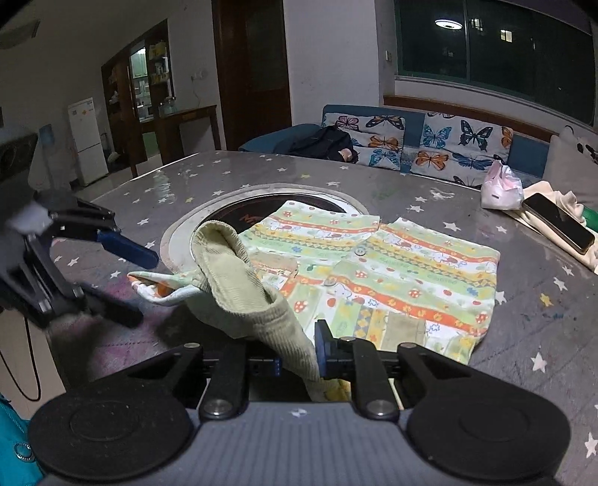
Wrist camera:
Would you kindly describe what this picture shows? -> A black gripper is at a grey table with a colourful patterned piece of fabric on it, in a living room with a blue sofa and butterfly-print cushions.
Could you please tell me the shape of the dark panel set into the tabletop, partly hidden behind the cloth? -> Round
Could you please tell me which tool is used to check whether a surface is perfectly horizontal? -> A spirit level
Of the table seen at (523, 336) and the surface at (317, 129), which lies nearer to the camera? -> The table seen at (523, 336).
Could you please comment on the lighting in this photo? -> The room is rather dimly lit, with a dark window in the background.
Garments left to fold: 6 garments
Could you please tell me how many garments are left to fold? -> 6 garments
